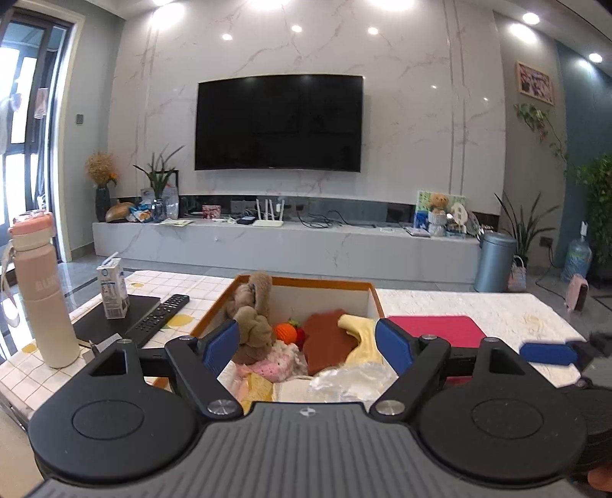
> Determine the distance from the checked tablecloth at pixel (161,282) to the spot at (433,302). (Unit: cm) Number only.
67
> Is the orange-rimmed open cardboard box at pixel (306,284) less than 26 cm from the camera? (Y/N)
N.
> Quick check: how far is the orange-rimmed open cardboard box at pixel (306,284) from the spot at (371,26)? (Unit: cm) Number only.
210
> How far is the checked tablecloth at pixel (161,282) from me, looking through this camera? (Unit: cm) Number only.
66
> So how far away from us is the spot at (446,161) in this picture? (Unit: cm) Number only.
179
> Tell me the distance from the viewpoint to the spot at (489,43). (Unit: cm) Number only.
143
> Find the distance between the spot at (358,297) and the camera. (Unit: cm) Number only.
43
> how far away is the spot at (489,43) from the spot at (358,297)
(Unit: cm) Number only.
243
